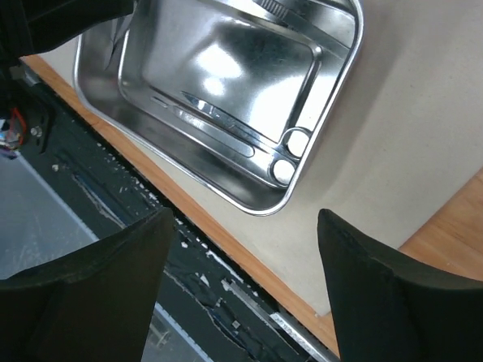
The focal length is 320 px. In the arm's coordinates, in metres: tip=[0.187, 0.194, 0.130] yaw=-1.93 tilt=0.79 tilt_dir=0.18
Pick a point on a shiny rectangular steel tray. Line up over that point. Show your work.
Shiny rectangular steel tray: at (224, 76)
Where the gripper would land: (297, 185)
Offset right in the image ≈ -0.083 m
Offset up in the image ≈ 0.077 m
Image right, in the arm's axes = (cos(yaw), sin(yaw)) = (cos(-1.93), sin(-1.93)) = (-0.352, -0.936)
Image up, in the arm's axes = (-sin(yaw), cos(yaw)) = (0.936, -0.352)
Move = offset right × image right + offset up × image up = -0.083 × (-0.352, -0.936) + 0.077 × (0.936, -0.352) = (0.101, 0.051) m
New position = tip + move = (0.187, 0.194) + (0.101, 0.051) = (0.288, 0.245) m
Distance to move = √(0.101² + 0.051²) = 0.113 m
Lined up before moving (within 0.02 m)? 0.113 ≥ 0.02, so no
